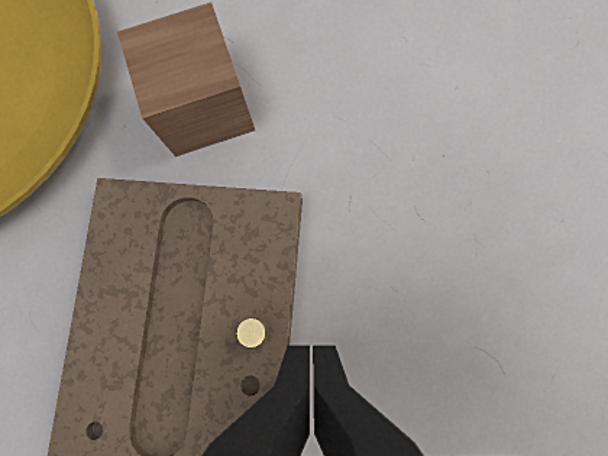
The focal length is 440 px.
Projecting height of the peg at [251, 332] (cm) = 1.1
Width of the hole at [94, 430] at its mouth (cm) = 0.7
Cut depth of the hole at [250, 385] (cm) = 0.5
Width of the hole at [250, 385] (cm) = 0.8
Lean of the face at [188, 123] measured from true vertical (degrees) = 0
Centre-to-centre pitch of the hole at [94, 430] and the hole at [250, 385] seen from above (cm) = 6.4
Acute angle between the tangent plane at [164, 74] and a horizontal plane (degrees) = 0
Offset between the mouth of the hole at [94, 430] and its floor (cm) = 0.5
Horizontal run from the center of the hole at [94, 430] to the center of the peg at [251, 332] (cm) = 7.4
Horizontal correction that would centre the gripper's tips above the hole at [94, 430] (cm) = 9.2
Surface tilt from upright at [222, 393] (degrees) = 90
